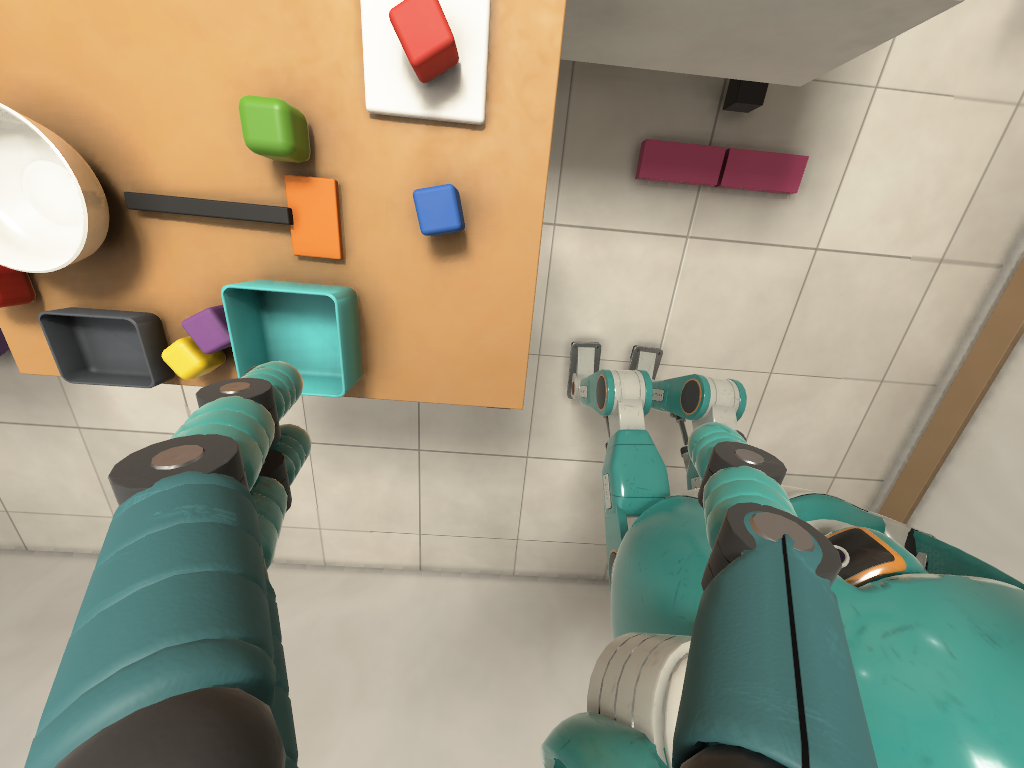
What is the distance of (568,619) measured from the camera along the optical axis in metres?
1.415

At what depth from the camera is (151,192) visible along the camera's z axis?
1.195 ft

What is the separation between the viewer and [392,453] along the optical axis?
1.348m

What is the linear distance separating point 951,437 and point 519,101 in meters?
1.746

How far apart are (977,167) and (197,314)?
1842 millimetres

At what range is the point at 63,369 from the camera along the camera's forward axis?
0.400 meters

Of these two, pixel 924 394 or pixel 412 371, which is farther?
pixel 924 394

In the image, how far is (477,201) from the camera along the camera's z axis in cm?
37.1

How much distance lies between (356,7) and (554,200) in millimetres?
800

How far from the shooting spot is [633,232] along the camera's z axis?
1.079m

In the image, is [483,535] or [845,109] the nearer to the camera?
[845,109]

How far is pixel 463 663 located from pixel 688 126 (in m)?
1.783

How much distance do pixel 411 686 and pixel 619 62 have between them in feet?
5.765

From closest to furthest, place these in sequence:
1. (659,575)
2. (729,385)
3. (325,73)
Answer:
(325,73)
(659,575)
(729,385)

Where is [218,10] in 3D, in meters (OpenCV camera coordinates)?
(-0.253, -0.322, 0.314)

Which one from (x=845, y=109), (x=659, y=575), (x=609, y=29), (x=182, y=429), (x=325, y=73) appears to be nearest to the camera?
(x=182, y=429)

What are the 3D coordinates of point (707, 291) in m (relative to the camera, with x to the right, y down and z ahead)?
(0.614, -0.291, 1.145)

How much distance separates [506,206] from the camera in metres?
0.373

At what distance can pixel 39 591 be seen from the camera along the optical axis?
1.342 m

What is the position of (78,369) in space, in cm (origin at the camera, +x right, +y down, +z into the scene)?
(-49.3, -1.6, 41.5)

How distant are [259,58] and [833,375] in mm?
1647

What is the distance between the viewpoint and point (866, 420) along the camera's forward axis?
4.340 feet
